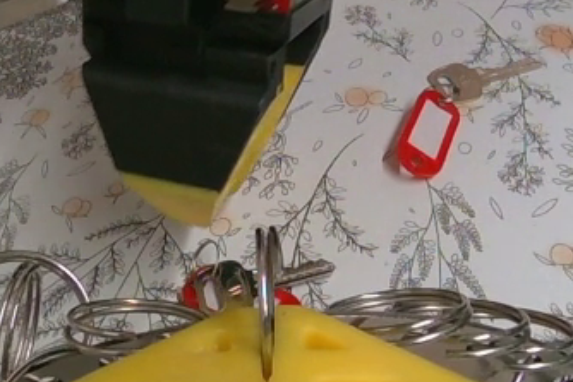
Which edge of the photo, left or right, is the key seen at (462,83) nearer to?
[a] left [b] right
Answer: [b] right
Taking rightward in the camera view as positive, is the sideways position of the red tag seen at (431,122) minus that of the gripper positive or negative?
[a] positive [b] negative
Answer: [a] positive
